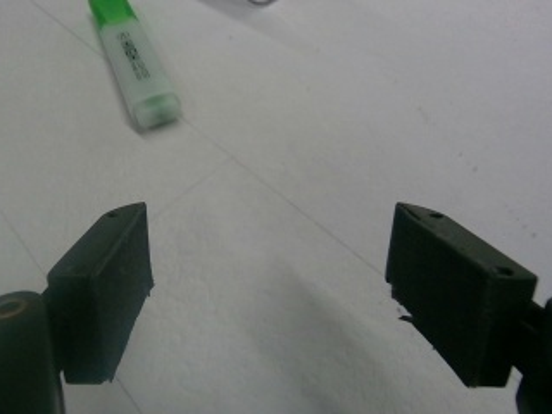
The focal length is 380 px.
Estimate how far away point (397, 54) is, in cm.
21.3
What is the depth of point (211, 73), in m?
0.210
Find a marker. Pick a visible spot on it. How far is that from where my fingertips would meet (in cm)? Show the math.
Where the fingertips would meet: at (265, 228), depth ≈ 11.2 cm
Marker: at (149, 92), depth ≈ 18.0 cm
Forward = object depth - fingertip depth = 18.0 - 11.2 = 6.8 cm
Right of the fingertips ≈ -5.0 cm
Down from the fingertips ≈ -6.2 cm
Total distance = sqrt(forward^2 + right^2 + down^2) = sqrt(6.8^2 + (-5.0)^2 + (-6.2)^2) = 10.5 cm
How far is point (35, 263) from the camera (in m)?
0.152
